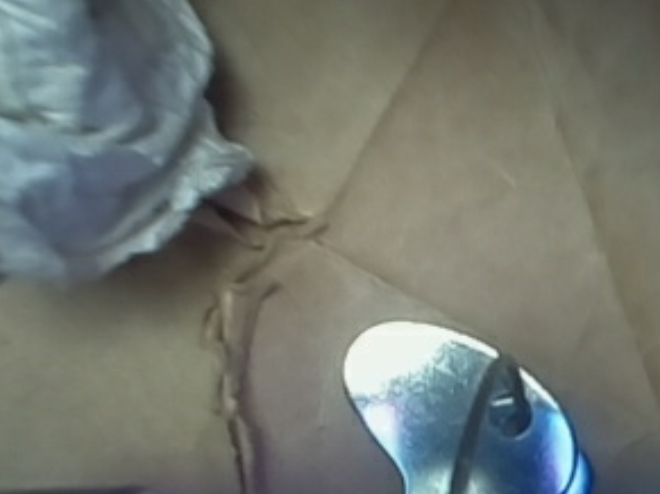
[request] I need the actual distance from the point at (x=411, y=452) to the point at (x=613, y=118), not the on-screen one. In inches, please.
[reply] About 2 in apart.
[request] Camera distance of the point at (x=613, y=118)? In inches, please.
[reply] Depth: 4 in.
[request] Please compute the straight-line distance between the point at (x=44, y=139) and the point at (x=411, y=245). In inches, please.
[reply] I'd say 2 in.
